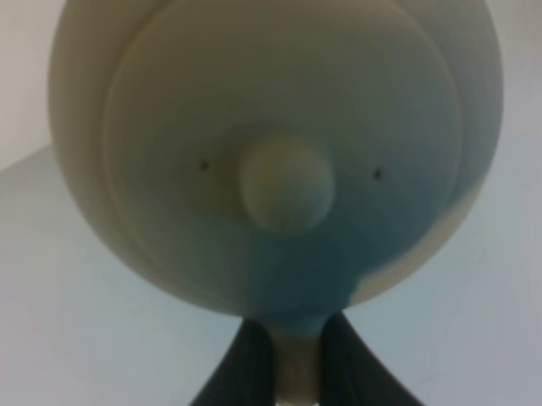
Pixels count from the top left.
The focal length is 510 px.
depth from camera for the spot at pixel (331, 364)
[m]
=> 0.093
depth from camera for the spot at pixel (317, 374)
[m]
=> 0.104
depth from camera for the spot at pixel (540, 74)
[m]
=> 0.247
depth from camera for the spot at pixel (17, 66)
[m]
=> 0.208
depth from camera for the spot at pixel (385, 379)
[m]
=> 0.086
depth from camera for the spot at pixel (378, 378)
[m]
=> 0.086
